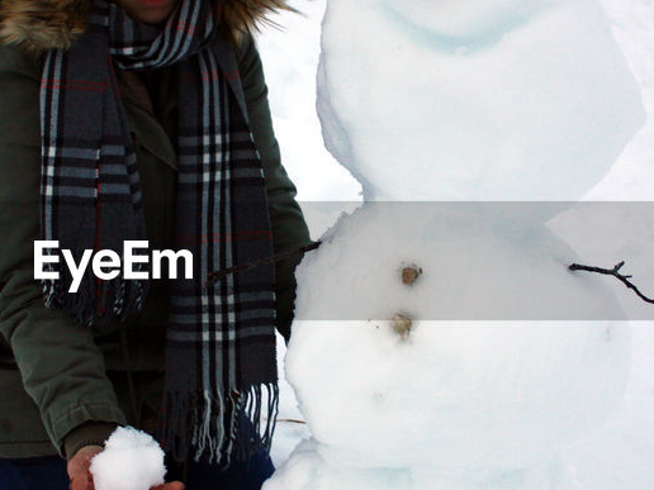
Does the plaid scarf measure wider than 1.4 ft across?
A. No
B. Yes
-> A.
Estimate the camera's range to the woman kneeling in snow.
A. 4.2 ft
B. 0.6 ft
C. 2.2 ft
D. 1.1 ft
-> A.
